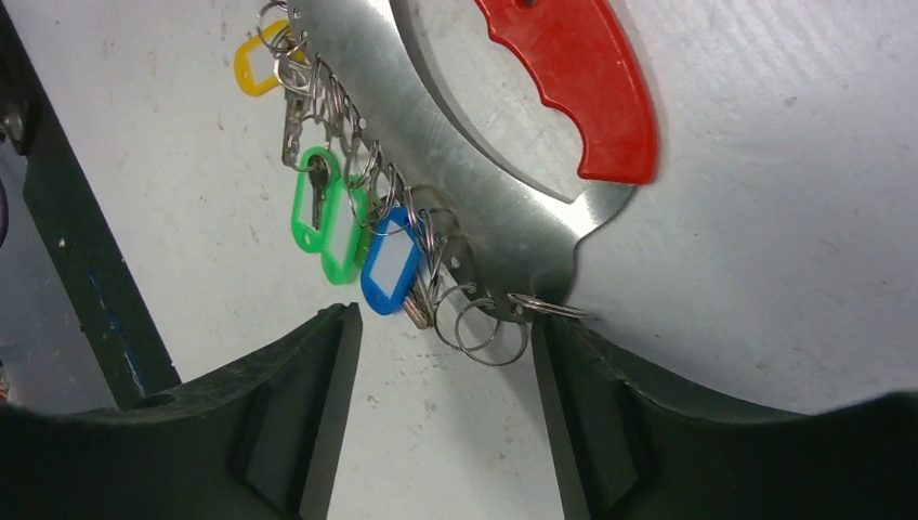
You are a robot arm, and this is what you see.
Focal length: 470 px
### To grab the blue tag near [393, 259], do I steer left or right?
The blue tag near [393, 259]? left.

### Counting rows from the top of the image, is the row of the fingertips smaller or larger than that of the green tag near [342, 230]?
The row number is larger for the fingertips.

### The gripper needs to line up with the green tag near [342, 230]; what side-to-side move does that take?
Looks like 43 millimetres to the left.

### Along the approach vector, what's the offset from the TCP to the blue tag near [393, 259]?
32 millimetres or so.

